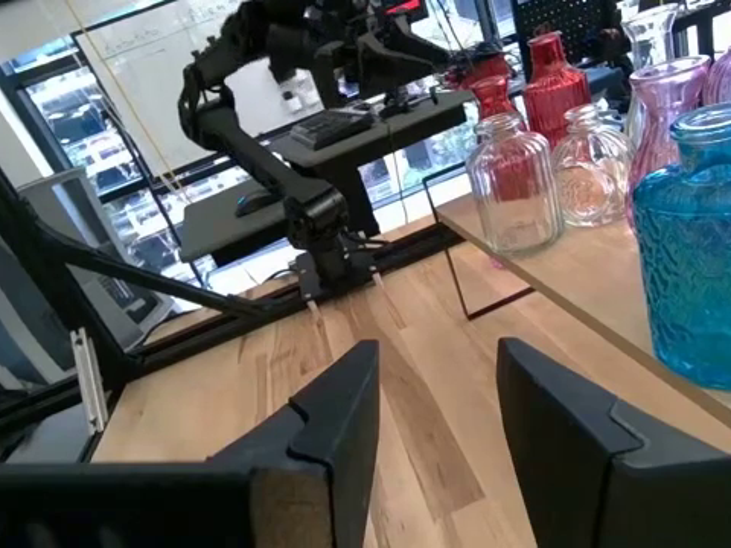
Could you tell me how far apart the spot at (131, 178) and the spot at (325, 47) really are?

3191 millimeters

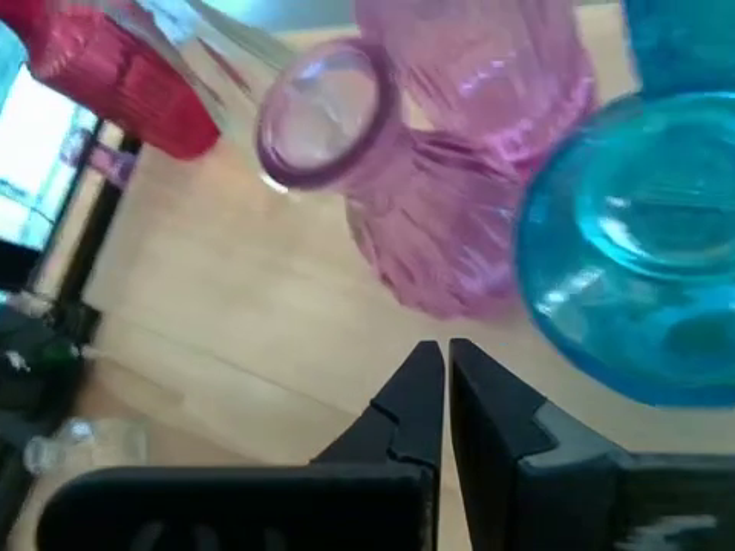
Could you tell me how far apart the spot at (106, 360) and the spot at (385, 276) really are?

492 millimeters

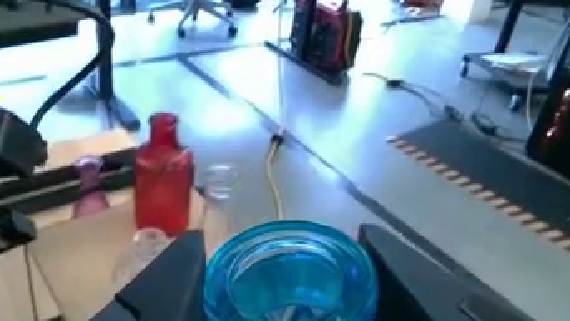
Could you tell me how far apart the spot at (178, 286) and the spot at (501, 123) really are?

3399 millimeters

